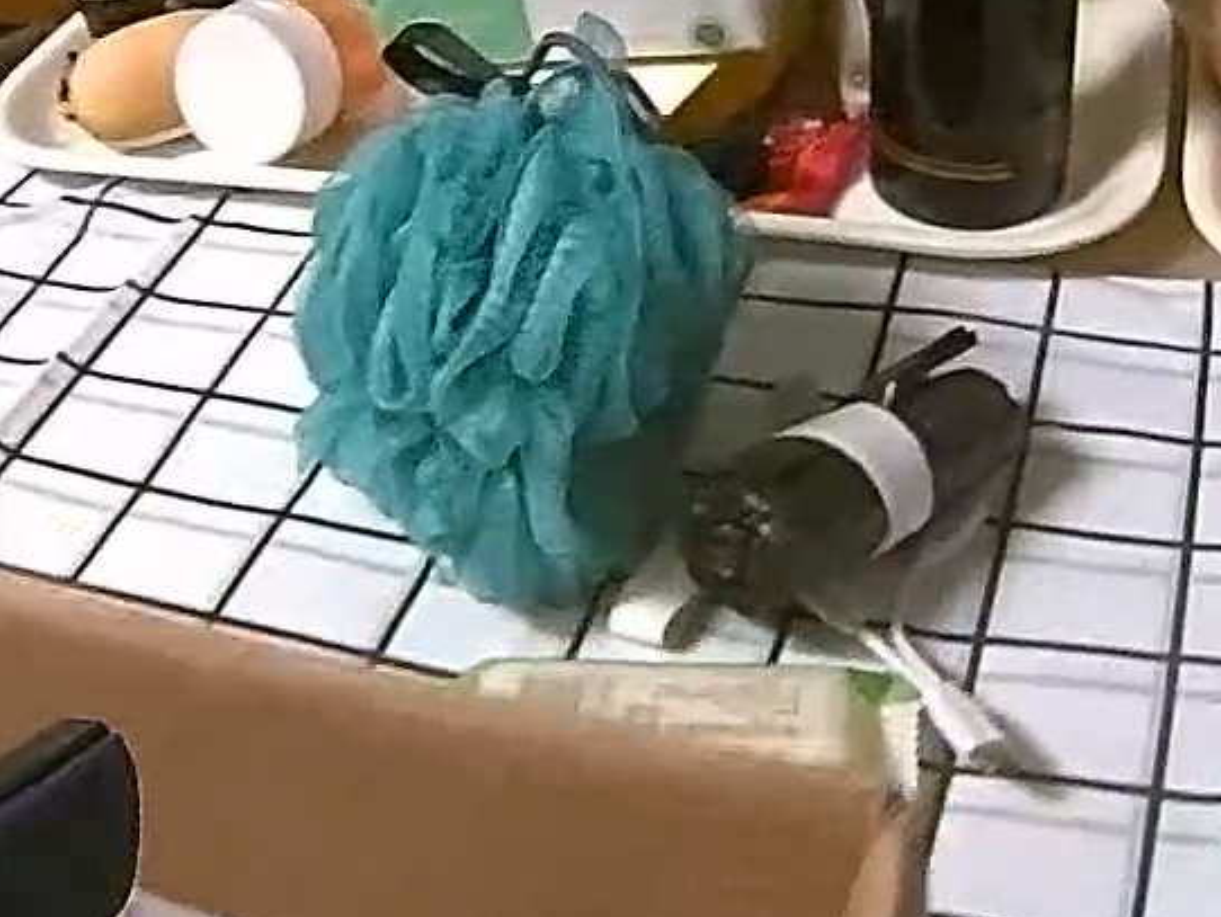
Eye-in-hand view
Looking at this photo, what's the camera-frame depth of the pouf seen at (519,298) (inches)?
~14.5 inches
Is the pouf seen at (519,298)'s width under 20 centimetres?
yes
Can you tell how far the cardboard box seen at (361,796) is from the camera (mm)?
~192 millimetres
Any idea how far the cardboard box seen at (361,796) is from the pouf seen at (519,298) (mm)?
~188 millimetres
